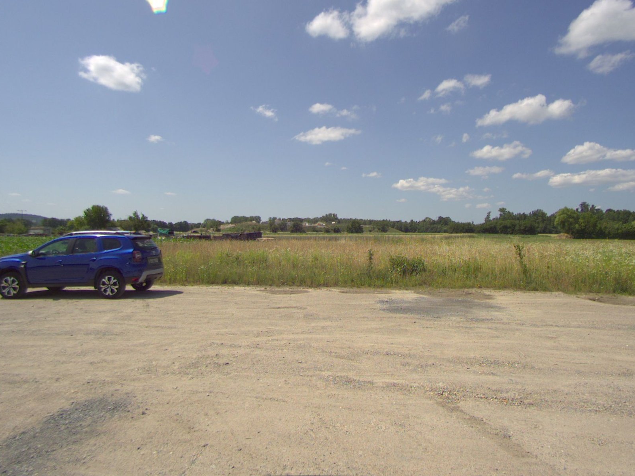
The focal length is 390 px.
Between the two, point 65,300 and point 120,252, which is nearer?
point 65,300

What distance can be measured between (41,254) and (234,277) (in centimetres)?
550

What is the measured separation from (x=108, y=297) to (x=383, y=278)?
792cm

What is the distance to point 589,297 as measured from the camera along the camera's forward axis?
32.6 ft

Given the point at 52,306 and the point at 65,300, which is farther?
the point at 65,300

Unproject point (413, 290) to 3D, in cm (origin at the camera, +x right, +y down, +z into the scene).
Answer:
(273, 143, 1115)

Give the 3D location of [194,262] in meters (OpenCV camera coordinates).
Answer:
(-4.36, 0.83, 13.75)

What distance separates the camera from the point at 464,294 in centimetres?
1035

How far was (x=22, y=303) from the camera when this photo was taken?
858cm

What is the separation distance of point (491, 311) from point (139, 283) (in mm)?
9377

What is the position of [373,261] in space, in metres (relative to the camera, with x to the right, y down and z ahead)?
(1.89, 0.78, 13.31)

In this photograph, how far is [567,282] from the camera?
11837 millimetres

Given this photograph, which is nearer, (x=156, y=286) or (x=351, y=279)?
(x=156, y=286)

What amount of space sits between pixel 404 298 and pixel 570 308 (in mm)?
3554

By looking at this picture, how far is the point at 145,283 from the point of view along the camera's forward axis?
37.5 ft

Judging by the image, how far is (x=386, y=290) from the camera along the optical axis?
10932 mm

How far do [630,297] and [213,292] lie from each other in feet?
36.0

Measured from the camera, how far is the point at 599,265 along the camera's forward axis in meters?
12.5

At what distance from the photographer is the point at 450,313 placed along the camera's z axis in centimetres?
813

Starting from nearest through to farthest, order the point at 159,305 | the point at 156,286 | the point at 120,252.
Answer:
1. the point at 159,305
2. the point at 120,252
3. the point at 156,286

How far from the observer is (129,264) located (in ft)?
32.3

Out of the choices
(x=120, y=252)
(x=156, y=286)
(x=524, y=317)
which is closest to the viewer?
(x=524, y=317)

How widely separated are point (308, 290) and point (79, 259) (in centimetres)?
596
